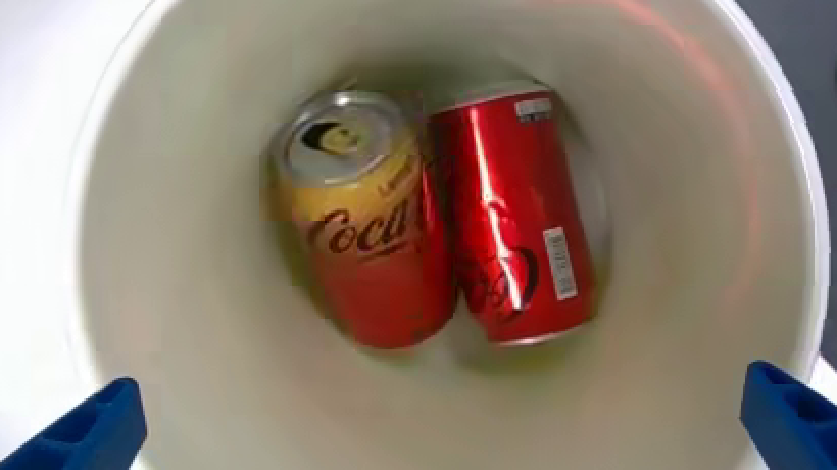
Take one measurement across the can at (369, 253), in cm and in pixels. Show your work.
True span ≈ 11.8 cm
Opposite edges: (332, 93), (392, 350)
Apparent span = √((392 − 332)² + (350 − 93)²) = 264 px
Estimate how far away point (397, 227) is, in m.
0.324
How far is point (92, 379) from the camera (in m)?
0.218
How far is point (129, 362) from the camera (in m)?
0.236
